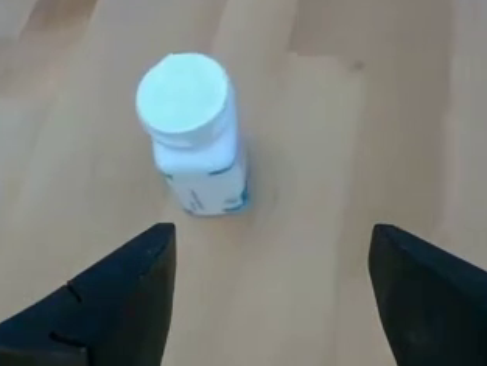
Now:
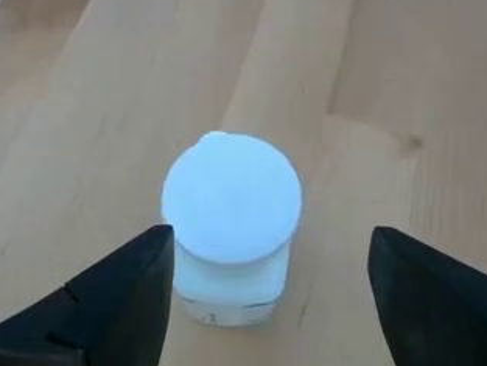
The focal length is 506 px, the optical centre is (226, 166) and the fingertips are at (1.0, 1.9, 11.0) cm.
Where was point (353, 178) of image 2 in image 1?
[308, 102]
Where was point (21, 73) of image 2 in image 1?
[51, 61]
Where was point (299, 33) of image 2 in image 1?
out of view
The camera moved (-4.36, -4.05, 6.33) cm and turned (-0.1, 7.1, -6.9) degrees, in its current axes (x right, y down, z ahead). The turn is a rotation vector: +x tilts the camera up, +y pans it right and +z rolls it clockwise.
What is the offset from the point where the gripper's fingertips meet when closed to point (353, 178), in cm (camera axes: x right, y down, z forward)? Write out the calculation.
Same point in image 1: (308, 102)
Lens distortion: small
Corrected for the turn = (308, 102) rotated by (0.1, -7.1, 6.9) degrees = (252, 108)
Shift in x = 252 - 353 = -101 px
Pixels from centre = 252 - 226 = 26 px
Depth = (focal length × move right - pixels from centre × move ahead) / shift = (506 × (-4.36) - 26 × 6.33) / (-101) = (-2206.16 - 164.58) / (-101) = -2370.74 / (-101) = 23.5 cm
Right of the camera = (x - centre x) × depth / focal length = (353 - 226) × 23.5 / 506 = 5.9 cm
Down from the camera = (y - centre y) × depth / focal length = (178 - 166) × 23.5 / 506 = 0.6 cm
From the fingertips = (right, down, depth) - fingertips = (5.9, 0.6, 23.5) - (1.0, 1.9, 11.0) = (4.9, -1.3, 12.5) cm
Between the fingers? no
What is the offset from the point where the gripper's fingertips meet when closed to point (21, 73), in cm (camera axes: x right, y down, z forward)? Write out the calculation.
Same point in image 1: (51, 61)
Lens distortion: small
Corrected for the turn = (51, 61) rotated by (0.1, -7.1, 6.9) degrees = (-8, 29)
Shift in y = 29 - 73 = -44 px
Pixels from centre = 29 - 166 = -137 px
Depth = (focal length × move down - pixels from centre × move ahead) / shift = (506 × (-4.05) - (-137) × 6.33) / (-44) = (-2049.3 - (-867.21)) / (-44) = -1182.09 / (-44) = 26.9 cm
Right of the camera = (x - centre x) × depth / focal length = (21 - 226) × 26.9 / 506 = -10.9 cm
Down from the camera = (y - centre y) × depth / focal length = (73 - 166) × 26.9 / 506 = -4.9 cm
From the fingertips = (right, down, depth) - fingertips = (-10.9, -4.9, 26.9) - (1.0, 1.9, 11.0) = (-11.9, -6.8, 15.9) cm
Between the fingers? no
